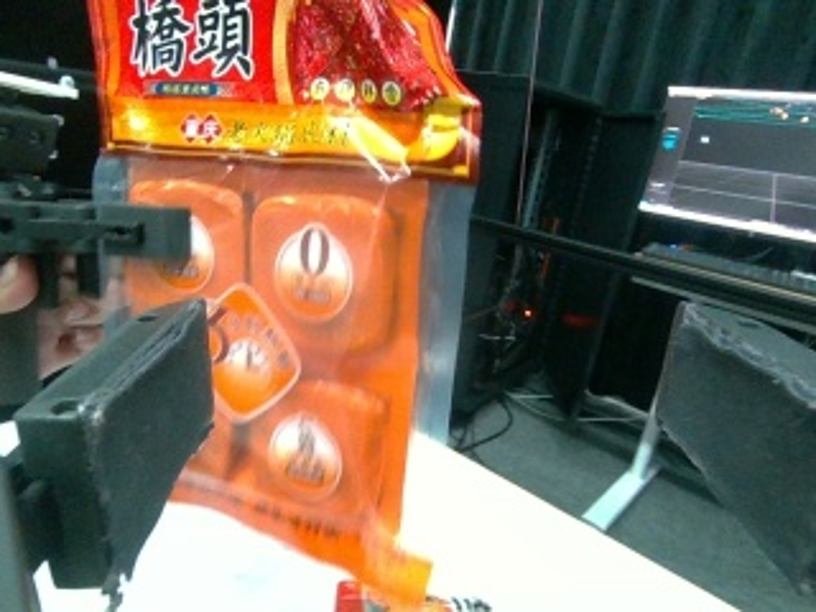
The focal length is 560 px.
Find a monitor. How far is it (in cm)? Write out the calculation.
Pixel: (784, 164)
Endpoints: (779, 238), (786, 93)
Size in the image = √((786 - 779)² + (238 - 93)²) = 145 px
Actual size ≈ 35.7 cm
Distance = focal length · actual size / size in the image = 560 · 35.7 / 145 = 137.9 cm
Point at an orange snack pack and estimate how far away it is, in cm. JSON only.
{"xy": [291, 113], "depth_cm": 22.1}
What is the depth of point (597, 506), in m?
1.583
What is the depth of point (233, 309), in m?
0.237
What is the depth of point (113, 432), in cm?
6.5
